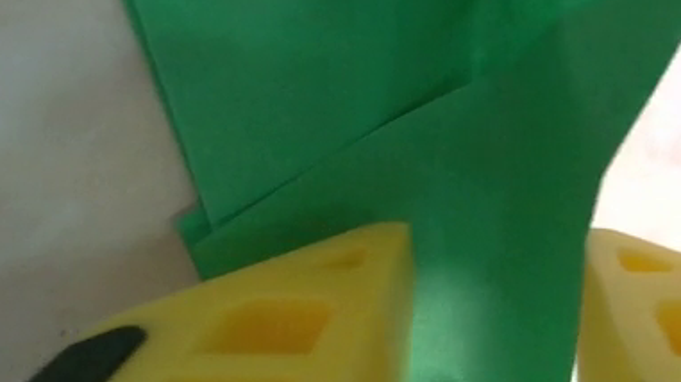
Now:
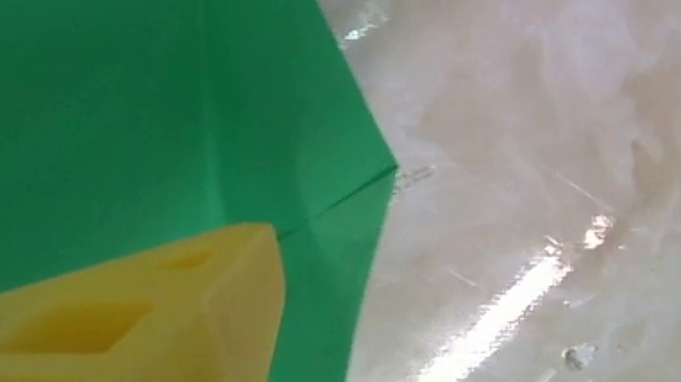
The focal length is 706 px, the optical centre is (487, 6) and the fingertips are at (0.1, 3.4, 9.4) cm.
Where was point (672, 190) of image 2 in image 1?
out of view
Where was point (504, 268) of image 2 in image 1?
out of view
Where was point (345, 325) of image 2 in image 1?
[589, 193]
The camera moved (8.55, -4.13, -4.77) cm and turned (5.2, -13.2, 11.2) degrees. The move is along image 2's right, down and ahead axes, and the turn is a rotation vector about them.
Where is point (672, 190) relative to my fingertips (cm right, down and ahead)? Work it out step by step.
Match in image 1: out of view, so can't triangulate
Depth ≈ 21.3 cm
Right of the camera = (x − centre x) × depth ÷ focal length = (672 − 487) × 21.3 ÷ 706 = 5.6 cm
Down from the camera = (y − centre y) × depth ÷ focal length = (190 − 6) × 21.3 ÷ 706 = 5.6 cm
From the fingertips = (right, down, depth) − fingertips = (5.6, 5.6, 21.3) − (0.1, 3.4, 9.4) = (5.5, 2.2, 11.9) cm
Would the fingertips close on that exact spot? no
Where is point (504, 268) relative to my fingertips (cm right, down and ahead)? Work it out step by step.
Match in image 1: out of view, so can't triangulate
Depth ≈ 18.7 cm
Right of the camera = (x − centre x) × depth ÷ focal length = (504 − 487) × 18.7 ÷ 706 = 0.5 cm
Down from the camera = (y − centre y) × depth ÷ focal length = (268 − 6) × 18.7 ÷ 706 = 6.9 cm
From the fingertips = (right, down, depth) − fingertips = (0.5, 6.9, 18.7) − (0.1, 3.4, 9.4) = (0.4, 3.5, 9.3) cm
Would the fingertips close on that exact spot? no
